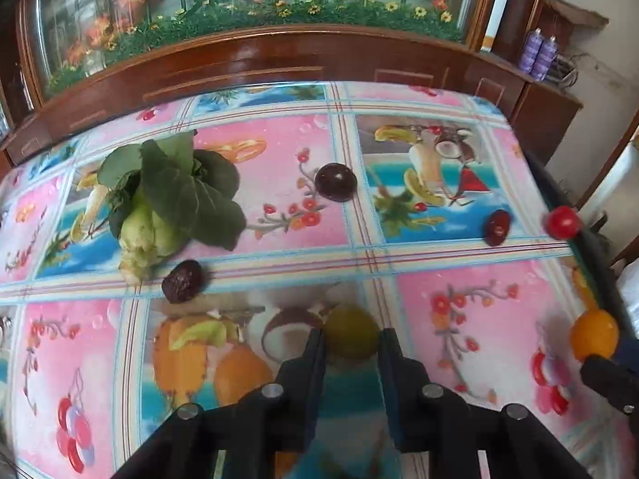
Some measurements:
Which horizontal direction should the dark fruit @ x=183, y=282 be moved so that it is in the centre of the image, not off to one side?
right
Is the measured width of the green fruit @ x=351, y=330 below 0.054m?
yes
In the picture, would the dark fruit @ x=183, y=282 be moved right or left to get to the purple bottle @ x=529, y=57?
right
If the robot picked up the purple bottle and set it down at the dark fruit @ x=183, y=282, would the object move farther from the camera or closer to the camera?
closer
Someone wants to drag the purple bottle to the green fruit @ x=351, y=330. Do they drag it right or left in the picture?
left
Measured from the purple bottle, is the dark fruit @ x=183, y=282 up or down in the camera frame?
down
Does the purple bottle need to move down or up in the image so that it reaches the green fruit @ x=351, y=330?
down
